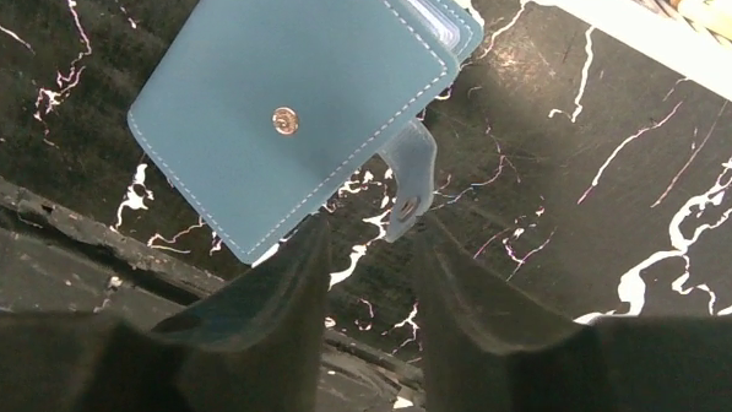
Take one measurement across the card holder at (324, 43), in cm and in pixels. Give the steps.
Actual span ≈ 9.8 cm
Edges: (191, 13), (432, 176)
Span in the image = √((432 − 191)² + (176 − 13)²) = 291 px
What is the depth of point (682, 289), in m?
0.240
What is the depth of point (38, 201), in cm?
25.1
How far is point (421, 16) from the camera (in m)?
0.143
